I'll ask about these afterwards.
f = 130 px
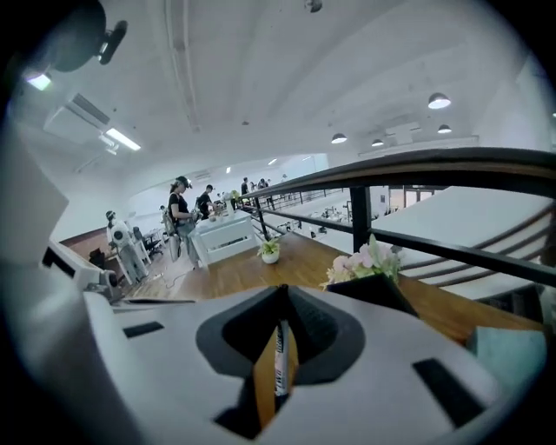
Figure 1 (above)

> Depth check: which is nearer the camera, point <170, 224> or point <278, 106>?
It looks like point <170, 224> is nearer.
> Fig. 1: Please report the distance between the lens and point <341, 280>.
Depth: 26cm.
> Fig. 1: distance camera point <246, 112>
I'd say 305cm.
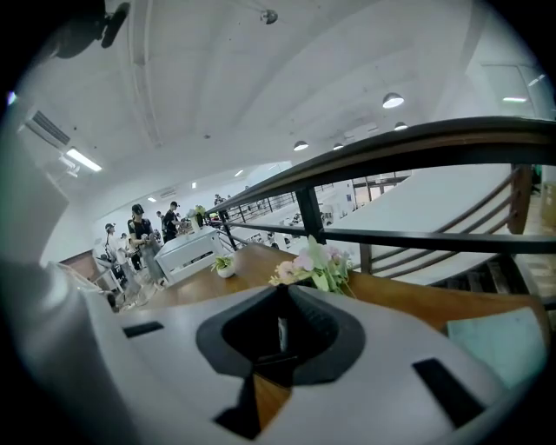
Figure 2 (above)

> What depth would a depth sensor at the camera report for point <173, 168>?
296cm or so.
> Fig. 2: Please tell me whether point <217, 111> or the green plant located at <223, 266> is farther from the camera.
That's point <217, 111>.
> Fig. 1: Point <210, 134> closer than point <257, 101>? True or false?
false
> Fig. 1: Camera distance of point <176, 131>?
Estimated at 268cm.
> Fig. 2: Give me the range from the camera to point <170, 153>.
Roughly 276cm from the viewpoint.
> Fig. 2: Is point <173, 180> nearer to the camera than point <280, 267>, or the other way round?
It looks like point <280, 267> is nearer.
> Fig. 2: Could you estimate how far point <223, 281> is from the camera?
Around 41cm.
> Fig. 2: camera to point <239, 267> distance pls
About 49cm.
